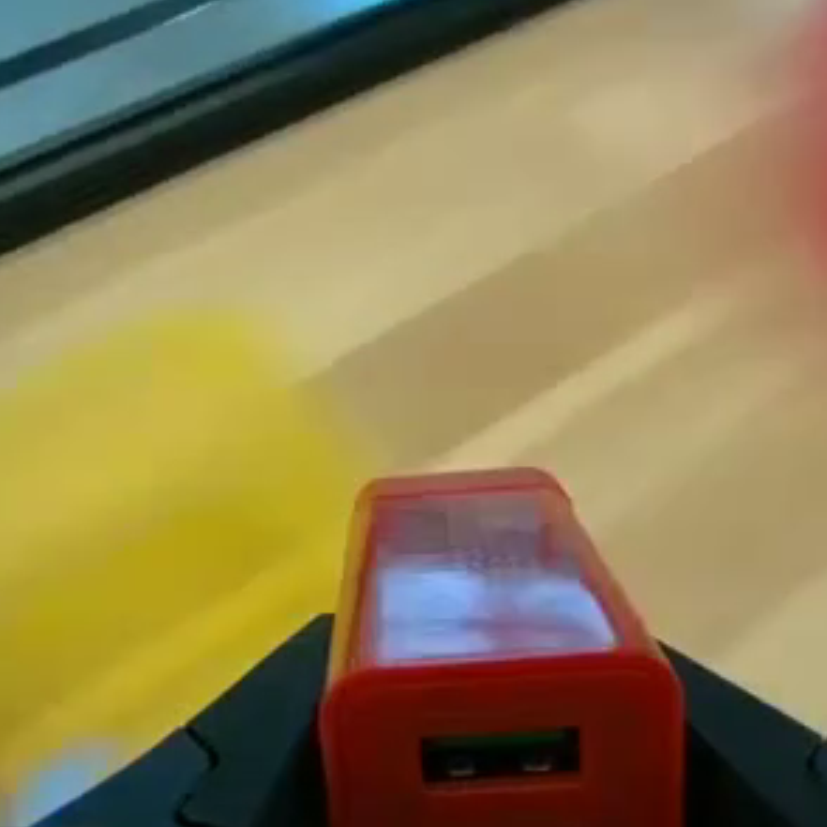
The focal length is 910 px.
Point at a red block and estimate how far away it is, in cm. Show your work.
Position in the image: (504, 718)
Edge pixels: (321, 730), (684, 733)
Apparent size = √((684 - 321)² + (733 - 730)²) = 363 px
True size ≈ 2.7 cm
Distance from the camera = focal length × true size / apparent size = 910 × 2.7 / 363 = 6.8 cm
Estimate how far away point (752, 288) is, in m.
0.319
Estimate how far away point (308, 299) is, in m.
0.301
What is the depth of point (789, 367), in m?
0.303
